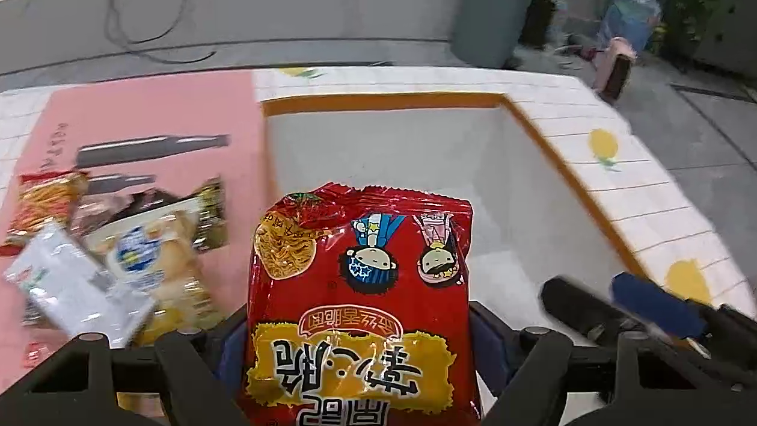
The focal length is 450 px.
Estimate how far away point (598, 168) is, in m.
0.52
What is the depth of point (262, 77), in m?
0.56
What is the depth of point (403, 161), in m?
0.38
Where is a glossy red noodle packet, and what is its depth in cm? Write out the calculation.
Pixel: (360, 302)
Edge pixels: (246, 310), (468, 310)
Size in pixels = 468 − 246 = 222 px
Physical size ≈ 6.4 cm
Depth = focal length × physical size / size in pixels = 450 × 6.4 / 222 = 13.0 cm
